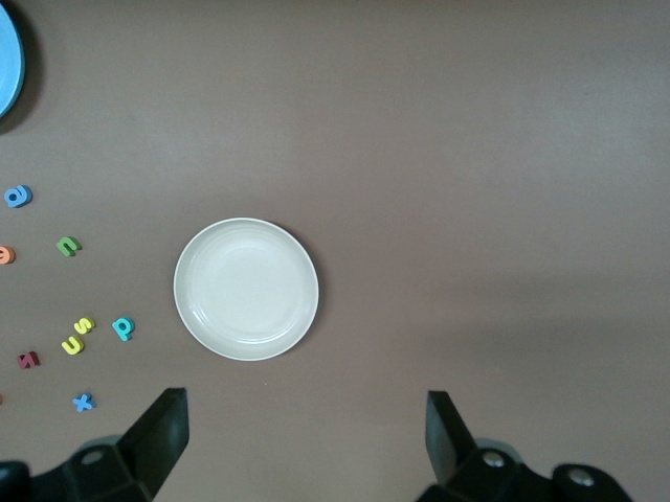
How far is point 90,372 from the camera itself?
0.603 meters

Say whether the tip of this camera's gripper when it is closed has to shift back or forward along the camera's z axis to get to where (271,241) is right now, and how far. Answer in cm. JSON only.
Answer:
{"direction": "forward", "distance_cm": 38.5}

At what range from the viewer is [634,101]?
1.682ft

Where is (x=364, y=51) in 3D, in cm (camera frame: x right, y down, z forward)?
(3.5, -25.9, 52.0)

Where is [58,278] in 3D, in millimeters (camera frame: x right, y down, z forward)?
(-407, 38, 584)

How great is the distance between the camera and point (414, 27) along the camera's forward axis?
1.685 feet

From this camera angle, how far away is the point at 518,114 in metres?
0.521

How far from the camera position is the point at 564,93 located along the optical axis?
0.515 meters

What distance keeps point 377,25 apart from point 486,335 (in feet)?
1.438

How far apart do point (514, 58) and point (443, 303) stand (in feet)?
1.092

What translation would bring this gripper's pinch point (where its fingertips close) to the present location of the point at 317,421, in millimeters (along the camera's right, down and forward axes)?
(-19, 190, 431)

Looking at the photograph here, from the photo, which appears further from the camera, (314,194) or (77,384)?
(77,384)

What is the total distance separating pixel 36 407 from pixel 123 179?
38.1 centimetres

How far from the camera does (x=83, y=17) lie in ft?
1.744

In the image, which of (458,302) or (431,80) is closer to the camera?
(431,80)

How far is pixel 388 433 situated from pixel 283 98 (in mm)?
495

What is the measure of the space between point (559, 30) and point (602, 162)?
0.176m

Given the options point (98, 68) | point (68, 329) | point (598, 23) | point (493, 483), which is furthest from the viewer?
point (68, 329)

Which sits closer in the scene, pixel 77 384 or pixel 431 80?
pixel 431 80

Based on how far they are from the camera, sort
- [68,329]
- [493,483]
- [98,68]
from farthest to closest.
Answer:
[68,329] → [98,68] → [493,483]

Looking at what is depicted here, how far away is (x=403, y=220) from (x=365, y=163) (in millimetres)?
91

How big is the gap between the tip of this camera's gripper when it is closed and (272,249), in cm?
40.2

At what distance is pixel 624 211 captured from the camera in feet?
1.744

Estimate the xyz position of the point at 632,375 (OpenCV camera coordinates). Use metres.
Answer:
(0.412, 0.173, 0.560)

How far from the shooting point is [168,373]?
59.7 cm

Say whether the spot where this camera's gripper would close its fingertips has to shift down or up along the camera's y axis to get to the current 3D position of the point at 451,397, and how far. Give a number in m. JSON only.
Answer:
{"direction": "down", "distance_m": 0.149}

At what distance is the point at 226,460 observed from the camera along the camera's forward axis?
61.2 cm
